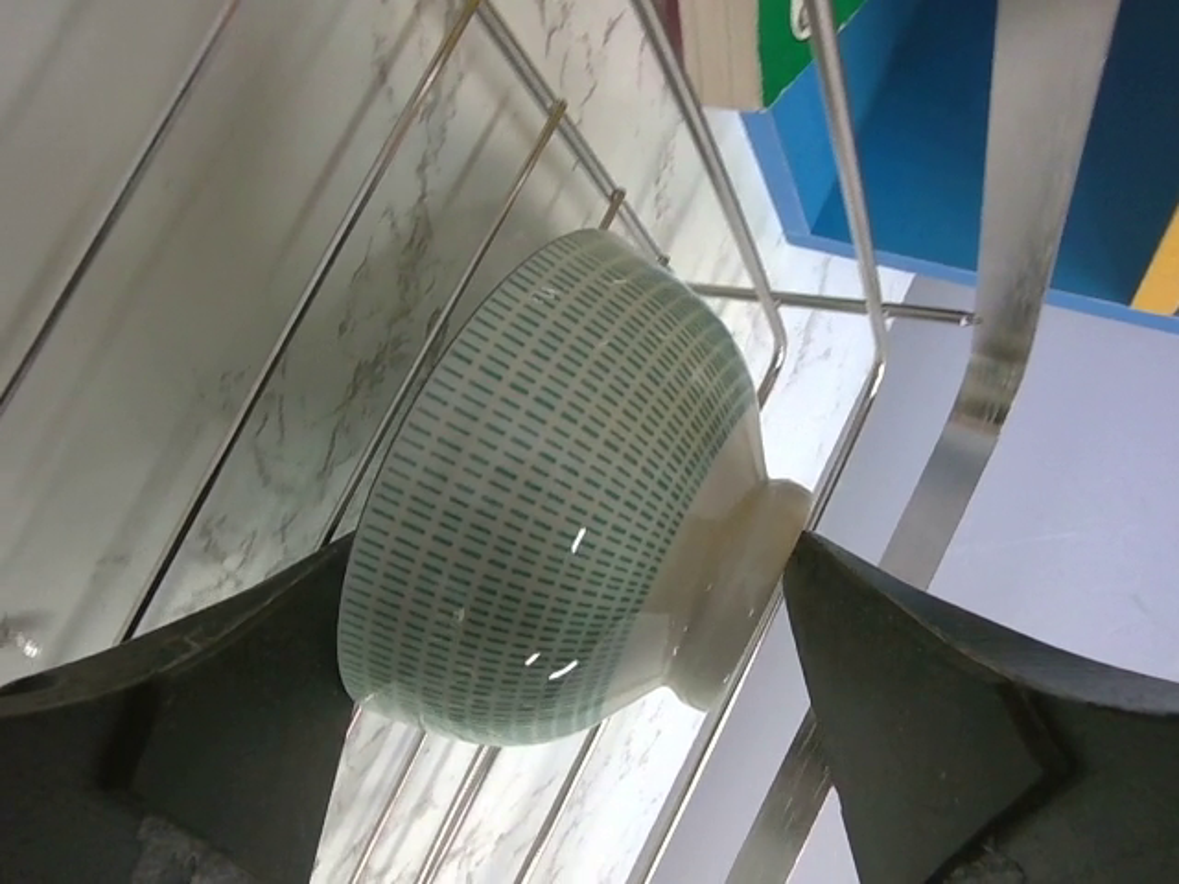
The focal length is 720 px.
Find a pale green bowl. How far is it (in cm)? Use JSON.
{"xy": [553, 479], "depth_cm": 10.3}
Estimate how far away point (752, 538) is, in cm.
12.9
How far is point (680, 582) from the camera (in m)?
0.118
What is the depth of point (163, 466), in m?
0.131
